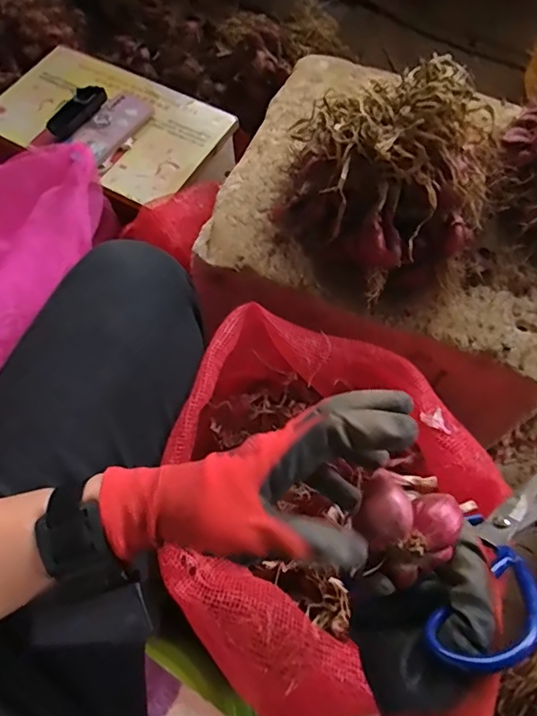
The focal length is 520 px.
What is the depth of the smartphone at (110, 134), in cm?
84.5
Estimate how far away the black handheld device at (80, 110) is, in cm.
84.7
